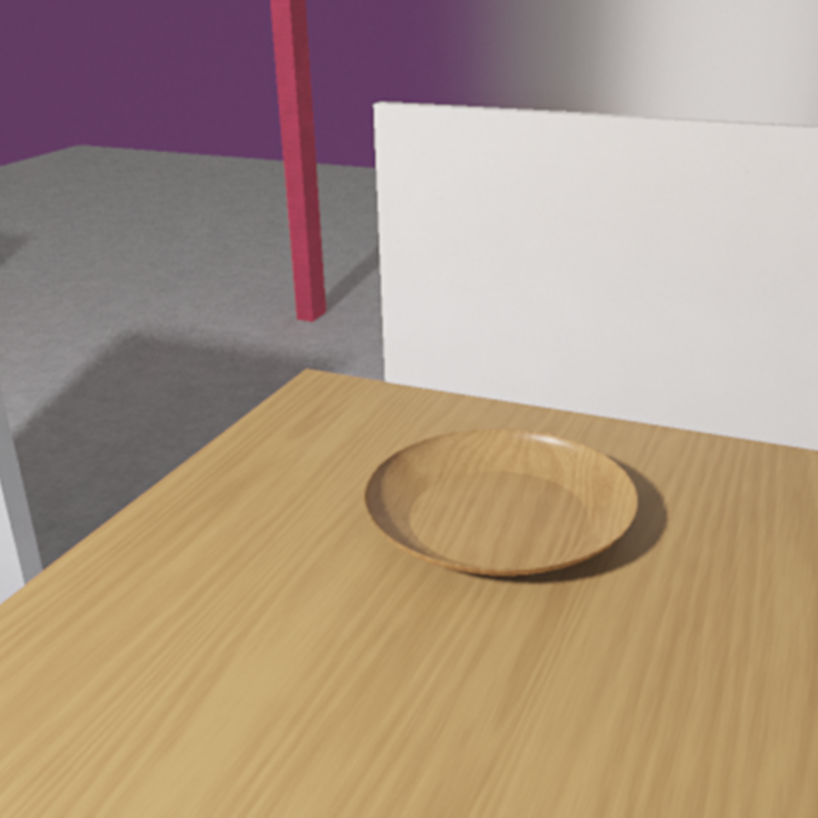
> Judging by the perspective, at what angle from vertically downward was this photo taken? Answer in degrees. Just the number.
64
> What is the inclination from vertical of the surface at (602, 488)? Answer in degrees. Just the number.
61
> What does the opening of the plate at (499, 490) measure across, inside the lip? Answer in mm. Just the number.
256
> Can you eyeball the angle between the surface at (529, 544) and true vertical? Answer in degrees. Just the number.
90
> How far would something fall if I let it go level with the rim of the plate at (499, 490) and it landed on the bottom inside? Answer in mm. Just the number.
28
